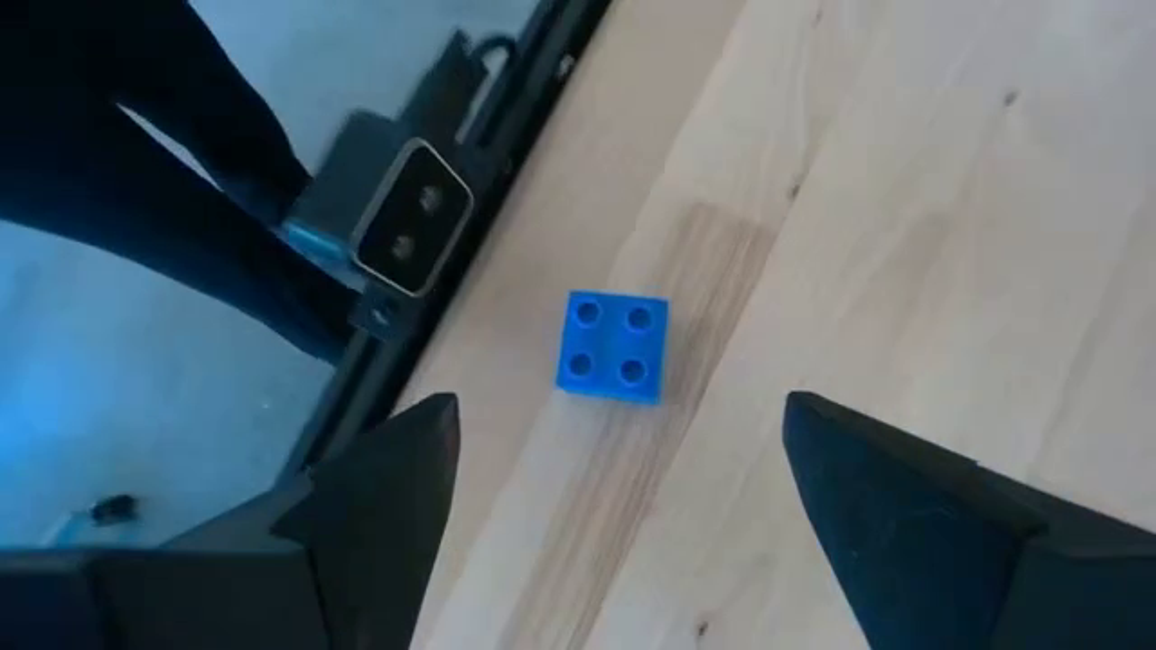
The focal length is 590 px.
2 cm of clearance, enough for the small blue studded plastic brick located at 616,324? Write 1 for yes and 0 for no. 0
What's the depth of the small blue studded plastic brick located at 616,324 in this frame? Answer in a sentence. In this image, the depth of the small blue studded plastic brick located at 616,324 is roughly 7.2 in.
